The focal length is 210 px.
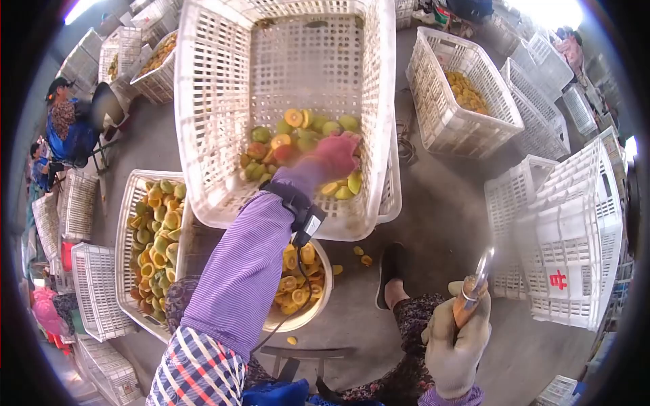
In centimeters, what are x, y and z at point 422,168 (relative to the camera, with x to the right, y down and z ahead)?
(38.6, -14.7, 74.6)

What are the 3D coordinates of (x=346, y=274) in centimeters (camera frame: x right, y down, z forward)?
(7.7, 23.5, 68.9)

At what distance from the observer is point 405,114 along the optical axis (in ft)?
2.57

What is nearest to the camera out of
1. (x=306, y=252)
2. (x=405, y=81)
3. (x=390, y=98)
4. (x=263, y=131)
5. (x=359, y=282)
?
(x=390, y=98)

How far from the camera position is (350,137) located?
413mm

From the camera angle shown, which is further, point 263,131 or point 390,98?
point 263,131

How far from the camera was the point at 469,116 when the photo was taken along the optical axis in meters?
0.47

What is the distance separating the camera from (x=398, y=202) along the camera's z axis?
0.42m

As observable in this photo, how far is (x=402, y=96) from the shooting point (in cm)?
78.7

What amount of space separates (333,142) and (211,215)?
0.936 ft

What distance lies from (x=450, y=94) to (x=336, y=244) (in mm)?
616

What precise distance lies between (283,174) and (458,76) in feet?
3.25

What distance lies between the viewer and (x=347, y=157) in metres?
0.38

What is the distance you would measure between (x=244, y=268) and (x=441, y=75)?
0.73m

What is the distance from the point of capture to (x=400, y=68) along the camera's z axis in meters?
0.82

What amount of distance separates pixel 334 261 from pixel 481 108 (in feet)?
2.85

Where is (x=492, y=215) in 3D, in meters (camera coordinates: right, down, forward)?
(0.674, 0.037, 0.630)

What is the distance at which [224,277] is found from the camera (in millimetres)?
183

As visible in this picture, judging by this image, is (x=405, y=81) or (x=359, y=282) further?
(x=405, y=81)

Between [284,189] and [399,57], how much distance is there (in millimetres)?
1008

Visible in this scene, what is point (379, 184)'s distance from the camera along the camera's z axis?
0.30 meters

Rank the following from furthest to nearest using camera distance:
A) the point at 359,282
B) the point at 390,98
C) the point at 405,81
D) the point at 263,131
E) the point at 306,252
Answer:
1. the point at 405,81
2. the point at 359,282
3. the point at 263,131
4. the point at 306,252
5. the point at 390,98
